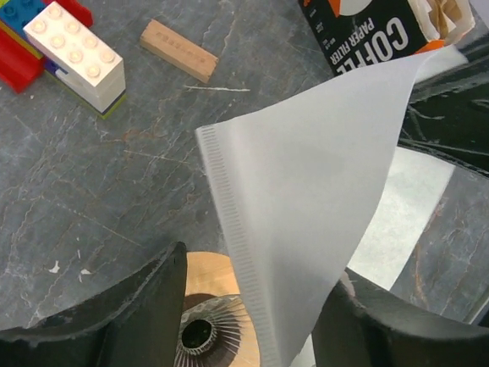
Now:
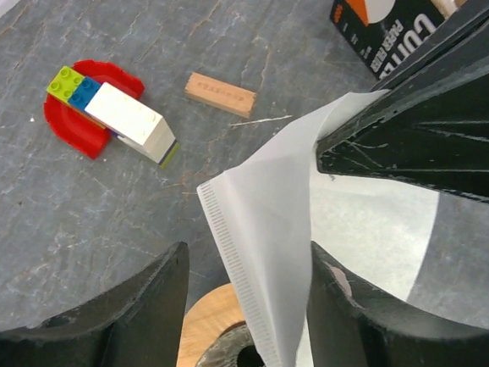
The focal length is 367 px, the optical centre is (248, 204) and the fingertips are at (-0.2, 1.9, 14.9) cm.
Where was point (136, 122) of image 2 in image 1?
[89, 58]
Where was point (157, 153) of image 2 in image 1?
[105, 100]
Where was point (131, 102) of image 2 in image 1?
[86, 33]
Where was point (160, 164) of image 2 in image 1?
[103, 113]
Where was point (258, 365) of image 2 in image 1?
[202, 340]
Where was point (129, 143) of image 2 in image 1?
[70, 82]
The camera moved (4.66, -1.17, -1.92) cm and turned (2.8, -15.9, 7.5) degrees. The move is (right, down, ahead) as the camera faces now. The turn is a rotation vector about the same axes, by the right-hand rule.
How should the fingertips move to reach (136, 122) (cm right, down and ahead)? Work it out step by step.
Same point in image 1: (89, 58)
Lens distortion: small
Without the rotation = (89, 58) rotated by (-2.8, 15.9, -7.5) degrees = (186, 103)
Disparity in x = 186 − 136 = 50 px
Pixels from centre = 186 − 248 = -62 px
Depth = (focal length × move right − pixels from centre × move ahead) / disparity = (367 × 4.66 − (-62) × (-1.92)) / 50 = (1710.22 − 119.04) / 50 = 1591.18 / 50 = 31.8 cm
Right of the camera = (x − centre x) × depth / focal length = (136 − 248) × 31.8 / 367 = -9.7 cm
Down from the camera = (y − centre y) × depth / focal length = (122 − 204) × 31.8 / 367 = -7.1 cm
From the fingertips = (right, down, depth) − fingertips = (-9.7, -7.1, 31.8) − (-0.2, 1.9, 14.9) = (-9.5, -9.0, 16.9) cm
Is that point where the fingertips would close? no
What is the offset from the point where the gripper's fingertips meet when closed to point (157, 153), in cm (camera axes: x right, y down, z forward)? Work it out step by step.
Same point in image 1: (105, 100)
Lens distortion: small
Without the rotation = (105, 100) rotated by (-2.8, 15.9, -7.5) degrees = (204, 137)
Disparity in x = 204 − 157 = 47 px
Pixels from centre = 204 − 248 = -44 px
Depth = (focal length × move right − pixels from centre × move ahead) / disparity = (367 × 4.66 − (-44) × (-1.92)) / 47 = (1710.22 − 84.48) / 47 = 1625.74 / 47 = 34.6 cm
Right of the camera = (x − centre x) × depth / focal length = (157 − 248) × 34.6 / 367 = -8.6 cm
Down from the camera = (y − centre y) × depth / focal length = (153 − 204) × 34.6 / 367 = -4.8 cm
From the fingertips = (right, down, depth) − fingertips = (-8.6, -4.8, 34.6) − (-0.2, 1.9, 14.9) = (-8.4, -6.7, 19.7) cm
Is that point where the fingertips would close? no
